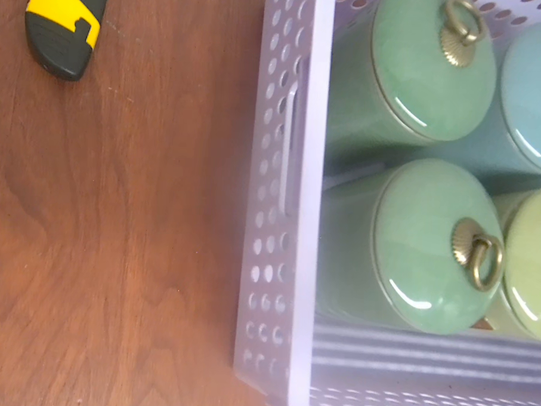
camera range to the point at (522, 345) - 14.7 inches
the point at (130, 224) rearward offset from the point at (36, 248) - 1.2 inches
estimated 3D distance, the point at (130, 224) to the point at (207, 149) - 2.6 inches
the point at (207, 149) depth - 9.9 inches
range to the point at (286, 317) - 7.3 inches
